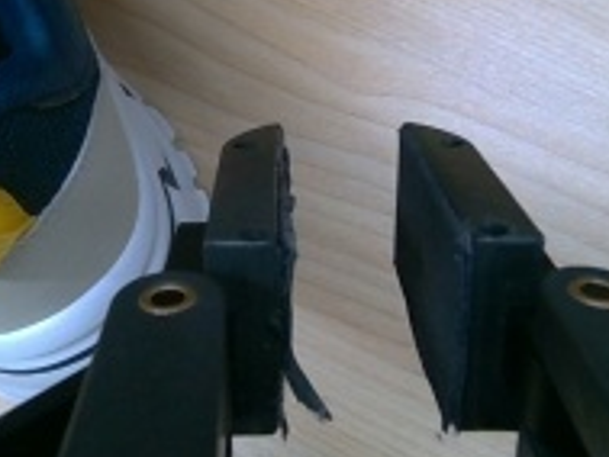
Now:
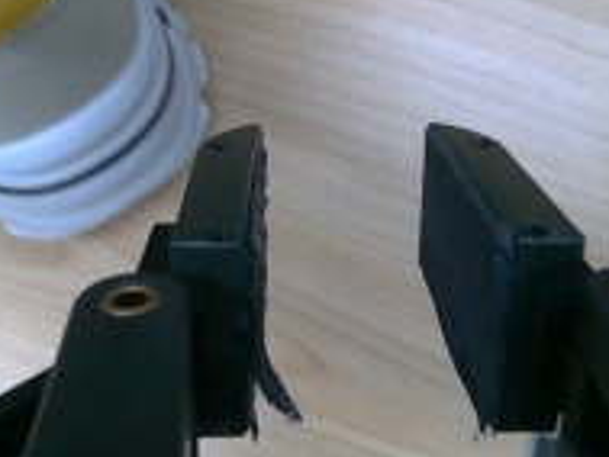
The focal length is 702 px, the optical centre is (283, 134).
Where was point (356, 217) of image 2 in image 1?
[361, 390]
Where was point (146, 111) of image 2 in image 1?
hidden
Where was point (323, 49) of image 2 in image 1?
[337, 201]
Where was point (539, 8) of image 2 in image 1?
[570, 165]
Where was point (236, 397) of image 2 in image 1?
on the gripper
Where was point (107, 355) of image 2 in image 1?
on the gripper
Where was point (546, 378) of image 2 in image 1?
on the gripper
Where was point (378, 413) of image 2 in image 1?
out of view
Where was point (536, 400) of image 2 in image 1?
on the gripper
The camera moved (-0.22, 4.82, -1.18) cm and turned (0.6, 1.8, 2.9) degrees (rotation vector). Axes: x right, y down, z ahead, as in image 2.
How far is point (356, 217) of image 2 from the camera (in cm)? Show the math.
In image 1: (361, 390)
Lens distortion: small
Corrected for the turn = (361, 390) rotated by (-0.6, -1.8, -2.9) degrees = (352, 394)
Disparity in y = 394 - 217 = 177 px
Pixels from centre = 394 - 134 = 260 px
Depth = (focal length × move down - pixels from centre × move ahead) / disparity = (702 × 4.82 - 260 × (-1.18)) / 177 = (3383.64 - (-306.8)) / 177 = 3690.44 / 177 = 20.8 cm
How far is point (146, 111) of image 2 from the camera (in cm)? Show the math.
In image 1: hidden, so can't triangulate
Depth by eye ≈ 18.0 cm
